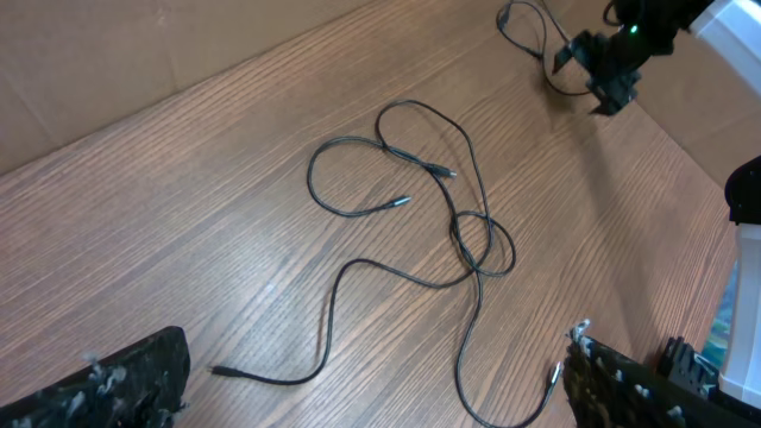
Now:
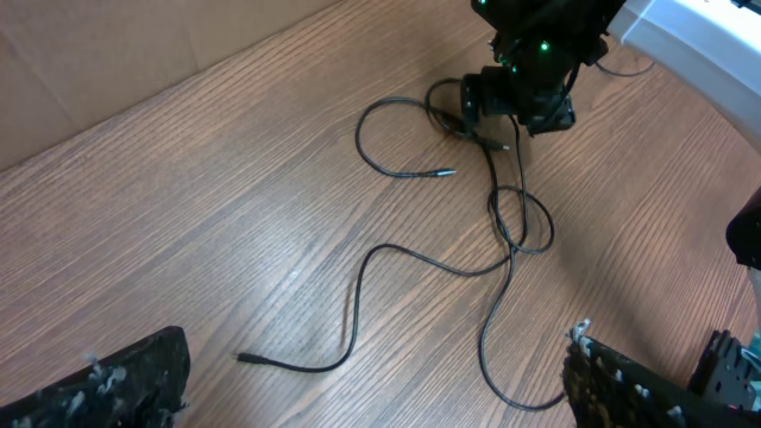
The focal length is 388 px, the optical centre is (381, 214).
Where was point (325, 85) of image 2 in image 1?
[301, 105]
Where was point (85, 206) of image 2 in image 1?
[60, 221]
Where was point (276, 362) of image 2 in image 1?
[250, 374]
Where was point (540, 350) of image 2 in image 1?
[508, 358]
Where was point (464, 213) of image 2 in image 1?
[434, 228]
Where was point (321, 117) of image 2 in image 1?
[297, 136]
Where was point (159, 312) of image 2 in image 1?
[134, 325]
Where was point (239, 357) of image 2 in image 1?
[213, 370]
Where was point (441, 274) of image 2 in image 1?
[412, 286]
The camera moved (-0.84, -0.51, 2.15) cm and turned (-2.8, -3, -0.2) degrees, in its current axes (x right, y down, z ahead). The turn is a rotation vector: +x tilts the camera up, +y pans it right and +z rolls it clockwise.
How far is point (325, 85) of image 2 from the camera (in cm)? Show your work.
Match in image 1: (301, 105)
Lens distortion: small
Without the rotation = (301, 105) rotated by (2.8, 3, 0.2) degrees = (321, 85)
Shift in x = 321 - 325 = -4 px, too small to triangulate
Estimated depth ≈ 52.7 cm
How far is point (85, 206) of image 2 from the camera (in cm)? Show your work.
Match in image 1: (60, 221)
Lens distortion: small
Without the rotation = (60, 221) rotated by (2.8, 3, 0.2) degrees = (93, 201)
Shift in x = 93 - 85 = 8 px, too small to triangulate
Estimated depth ≈ 40.2 cm
